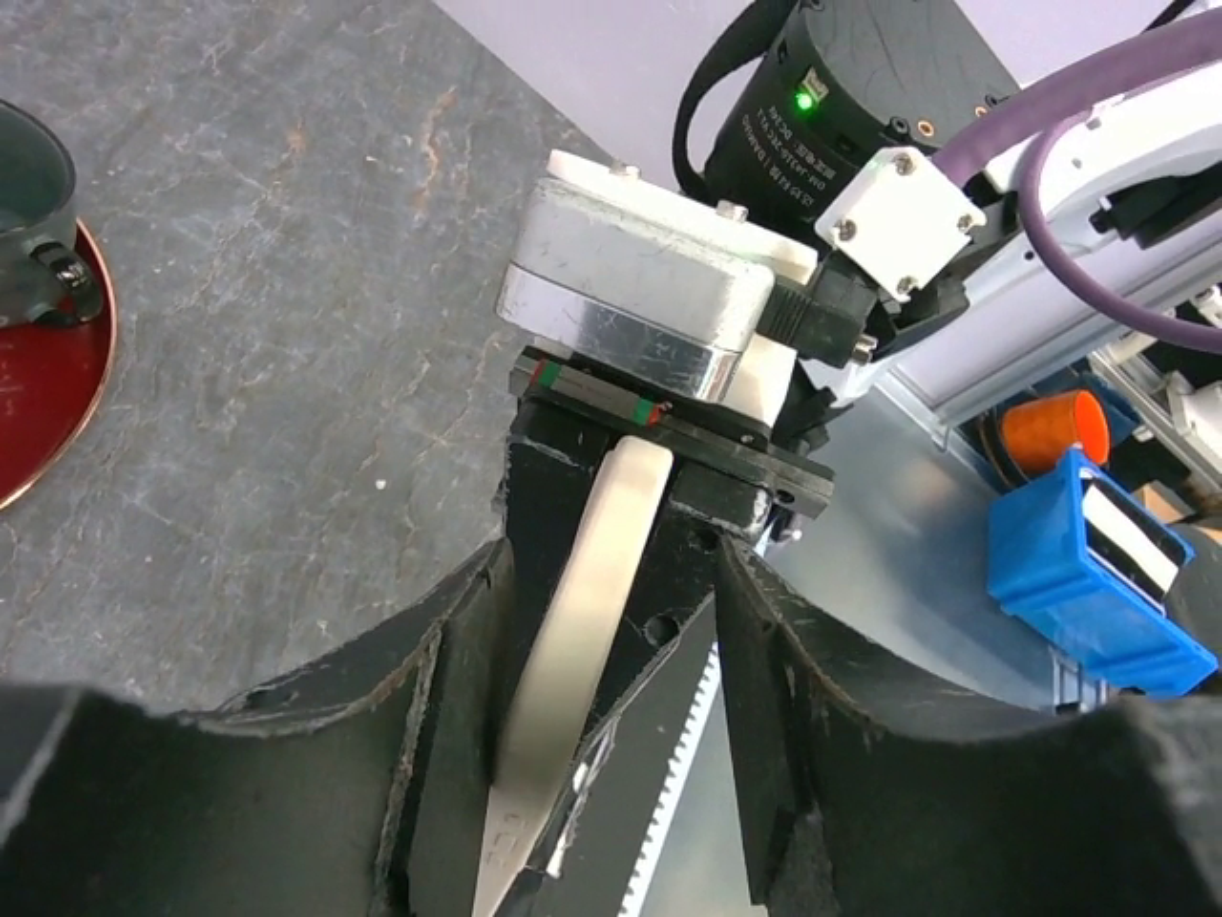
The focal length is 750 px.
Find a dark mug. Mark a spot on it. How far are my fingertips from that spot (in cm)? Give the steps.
Where the fingertips would meet: pixel (613, 555), depth ≈ 14.9 cm
Dark mug: pixel (48, 287), depth ≈ 39.5 cm
Forward = object depth - fingertip depth = 39.5 - 14.9 = 24.6 cm
Right of the fingertips ≈ -30.5 cm
Down from the fingertips ≈ -11.1 cm
Total distance = √(forward² + right² + down²) = √(24.6² + (-30.5)² + (-11.1)²) = 40.7 cm
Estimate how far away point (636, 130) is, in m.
0.777
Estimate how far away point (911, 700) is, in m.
0.072
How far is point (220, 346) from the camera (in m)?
0.467
